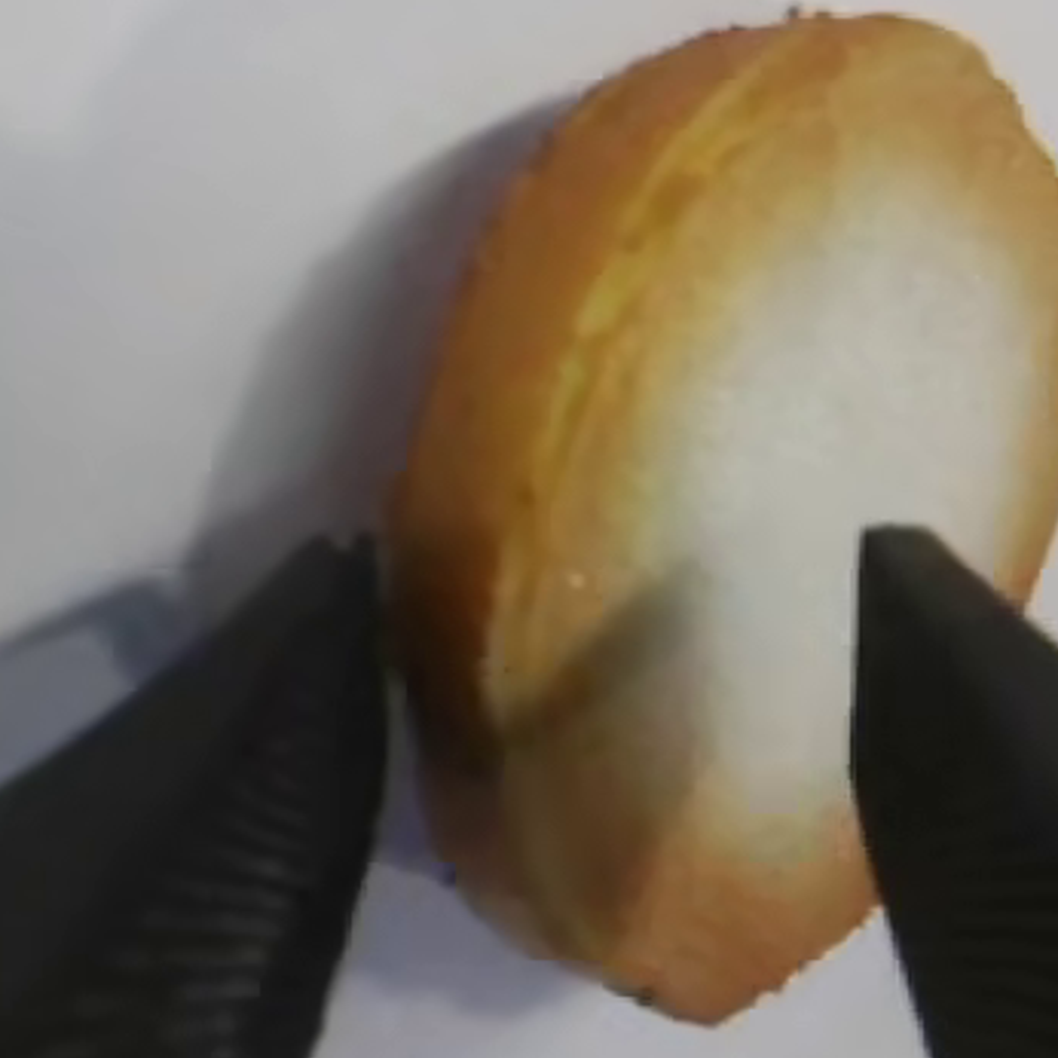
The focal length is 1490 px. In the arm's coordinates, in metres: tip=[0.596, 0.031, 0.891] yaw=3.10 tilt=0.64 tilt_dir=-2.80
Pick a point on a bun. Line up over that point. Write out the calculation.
Bun: pixel (756, 457)
Spot straight below the gripper: (618, 698)
Gap right in the picture ≈ 0.014 m
Gap up in the picture ≈ 0.019 m
Picture right, in the arm's axes = (cos(yaw), sin(yaw)) = (cos(3.10), sin(3.10)) = (-0.999, 0.042)
Picture up, in the arm's axes = (-sin(yaw), cos(yaw)) = (-0.042, -0.999)
Move = gap right * picture right + gap up * picture up = 0.014 * (-0.999, 0.042) + 0.019 * (-0.042, -0.999) = (-0.015, -0.018) m
Target = tip + move = (0.596, 0.031) + (-0.015, -0.018) = (0.581, 0.013) m
Distance to move = sqrt((-0.015)^2 + (-0.018)^2) = 0.023 m
Lined up to begin with (within 0.02 m)? 0.023 >= 0.02, so no
